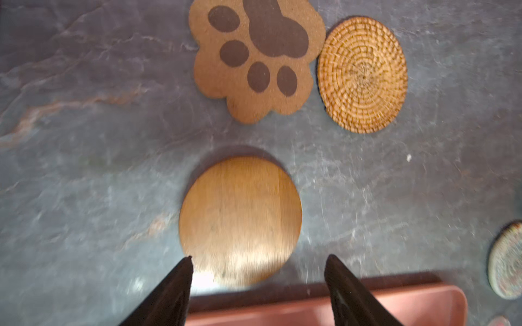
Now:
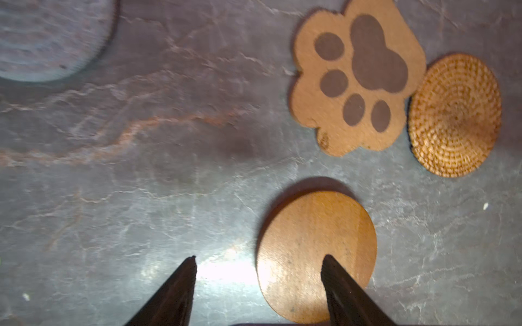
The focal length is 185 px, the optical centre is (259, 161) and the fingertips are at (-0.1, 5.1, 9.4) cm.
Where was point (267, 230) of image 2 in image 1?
[185, 200]
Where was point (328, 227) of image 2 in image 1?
[247, 190]
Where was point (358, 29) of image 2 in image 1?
[251, 0]
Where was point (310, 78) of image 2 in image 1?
[208, 50]
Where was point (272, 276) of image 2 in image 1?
[197, 245]
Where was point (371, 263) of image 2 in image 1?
[298, 221]
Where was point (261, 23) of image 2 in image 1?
[154, 2]
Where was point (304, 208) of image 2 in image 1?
[220, 175]
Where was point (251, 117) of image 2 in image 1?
[157, 93]
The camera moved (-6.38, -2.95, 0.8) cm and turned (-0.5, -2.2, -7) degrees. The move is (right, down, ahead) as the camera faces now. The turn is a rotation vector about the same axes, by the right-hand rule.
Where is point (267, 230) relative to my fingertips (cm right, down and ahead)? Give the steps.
Match in image 1: (185, 200)
Lens distortion: small
Without the rotation = (185, 200) rotated by (0.5, 2.2, 7) degrees = (189, 189)
Shift in x = 189 - 267 = -78 px
Pixels from centre = 189 - 259 = -70 px
Depth = (focal length * move right - pixels from centre * move ahead) / shift = (185 * (-6.38) - (-70) * 0.8) / (-78) = (-1180.3 - (-56)) / (-78) = -1124.3 / (-78) = 14.4 cm
Right of the camera ≈ 0.7 cm
Down from the camera ≈ 5.1 cm
From the fingertips = (right, down, depth) - fingertips = (0.7, 5.1, 14.4) - (-0.1, 5.1, 9.4) = (0.8, 0.0, 5.0) cm
Between the fingers? no
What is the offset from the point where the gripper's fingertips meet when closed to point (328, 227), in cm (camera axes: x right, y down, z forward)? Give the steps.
Match in image 1: (247, 190)
Lens distortion: small
Without the rotation = (247, 190) rotated by (0.5, 2.2, 7) degrees = (251, 187)
Shift in x = 251 - 328 = -77 px
Pixels from centre = 251 - 259 = -8 px
Depth = (focal length * move right - pixels from centre * move ahead) / shift = (185 * (-6.38) - (-8) * 0.8) / (-77) = (-1180.3 - (-6.4)) / (-77) = -1173.9 / (-77) = 15.2 cm
Right of the camera ≈ 5.7 cm
Down from the camera ≈ 5.1 cm
From the fingertips = (right, down, depth) - fingertips = (5.7, 5.1, 15.2) - (-0.1, 5.1, 9.4) = (5.8, 0.0, 5.8) cm
Between the fingers? no
